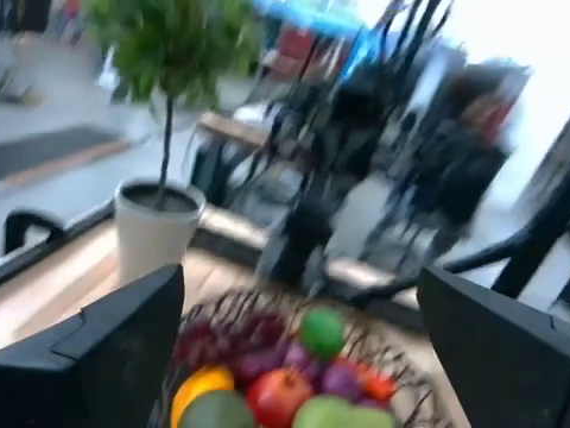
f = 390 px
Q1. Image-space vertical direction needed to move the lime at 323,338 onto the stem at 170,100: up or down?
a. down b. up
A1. b.

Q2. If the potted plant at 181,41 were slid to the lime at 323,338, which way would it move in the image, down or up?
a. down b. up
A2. a.

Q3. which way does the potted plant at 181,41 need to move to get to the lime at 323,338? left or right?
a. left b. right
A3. b.

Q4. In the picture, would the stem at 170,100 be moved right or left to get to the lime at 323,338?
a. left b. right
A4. b.

